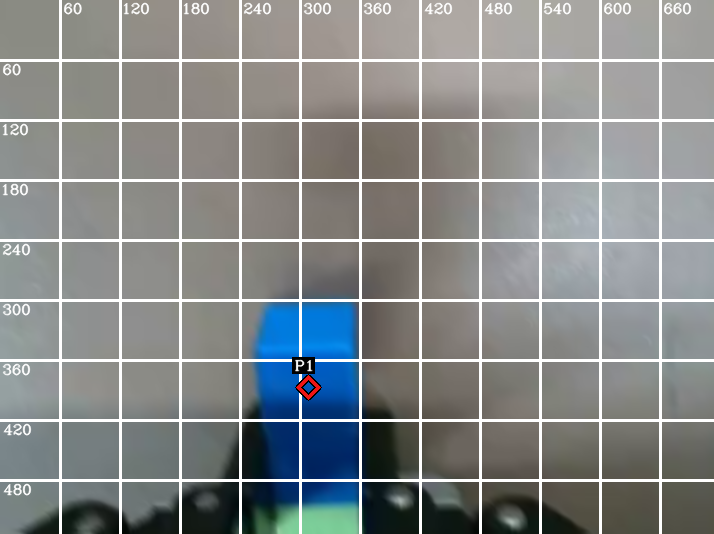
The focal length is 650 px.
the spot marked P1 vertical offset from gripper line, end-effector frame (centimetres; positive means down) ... -2.7
